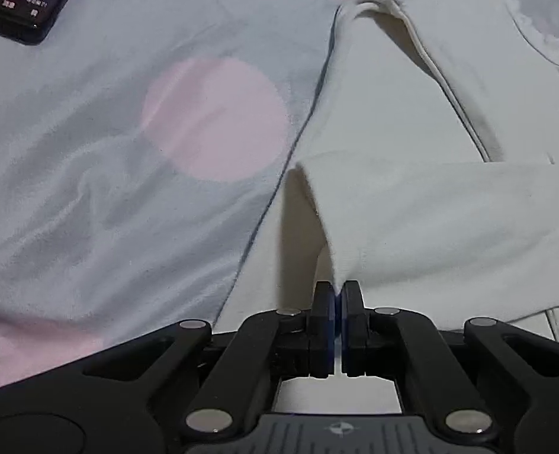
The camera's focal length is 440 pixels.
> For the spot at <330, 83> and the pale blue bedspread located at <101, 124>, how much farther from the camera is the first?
6.2 cm
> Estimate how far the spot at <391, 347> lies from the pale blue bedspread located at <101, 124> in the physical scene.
14.0 cm
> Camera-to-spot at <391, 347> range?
10.0 cm
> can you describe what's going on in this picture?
a black gripper is reaching in from the bottom and has pinched an edge of a plain white piece of cloth. the cloth is lying on a pale blue-grey sheet with big pink dots. a bit of something black with buttons or keys shows in the top left corner.
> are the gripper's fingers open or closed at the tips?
closed on the cloth
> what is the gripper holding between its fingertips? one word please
fabric
